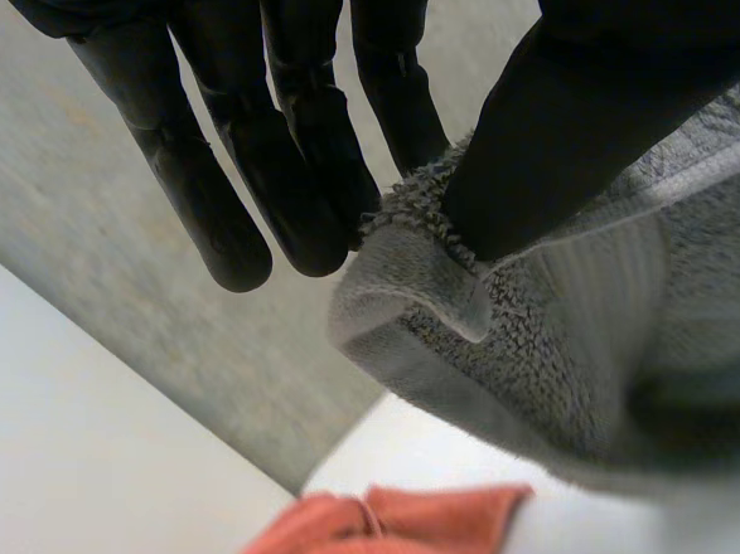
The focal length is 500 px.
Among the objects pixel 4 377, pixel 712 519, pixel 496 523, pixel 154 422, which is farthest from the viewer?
pixel 154 422

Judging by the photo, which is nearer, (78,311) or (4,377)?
(4,377)

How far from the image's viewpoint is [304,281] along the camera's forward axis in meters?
0.740

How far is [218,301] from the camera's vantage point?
72.3cm

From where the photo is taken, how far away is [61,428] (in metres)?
0.535

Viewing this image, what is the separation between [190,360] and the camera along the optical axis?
0.727m

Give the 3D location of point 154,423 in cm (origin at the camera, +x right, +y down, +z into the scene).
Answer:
(-28.4, 19.4, 64.6)

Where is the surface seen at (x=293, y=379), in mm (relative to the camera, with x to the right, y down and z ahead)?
(-118, 157, 757)

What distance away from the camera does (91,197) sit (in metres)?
0.676

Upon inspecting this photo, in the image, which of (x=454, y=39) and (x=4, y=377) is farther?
(x=454, y=39)

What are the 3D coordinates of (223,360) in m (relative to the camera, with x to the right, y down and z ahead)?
(-0.218, 0.125, 0.735)

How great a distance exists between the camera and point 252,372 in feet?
2.442

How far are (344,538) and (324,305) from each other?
15.25 inches

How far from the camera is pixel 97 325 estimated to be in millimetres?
698

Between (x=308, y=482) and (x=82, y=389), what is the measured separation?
0.356m

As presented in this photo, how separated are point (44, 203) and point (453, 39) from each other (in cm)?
62.3

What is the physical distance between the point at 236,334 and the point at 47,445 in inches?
10.96

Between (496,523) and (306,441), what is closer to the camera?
(496,523)

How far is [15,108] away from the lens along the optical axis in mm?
648

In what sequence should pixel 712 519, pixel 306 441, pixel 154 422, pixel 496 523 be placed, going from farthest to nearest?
pixel 306 441 > pixel 154 422 > pixel 496 523 > pixel 712 519

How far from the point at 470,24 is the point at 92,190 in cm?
59.4

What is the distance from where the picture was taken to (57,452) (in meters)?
0.509

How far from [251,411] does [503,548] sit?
0.469 metres
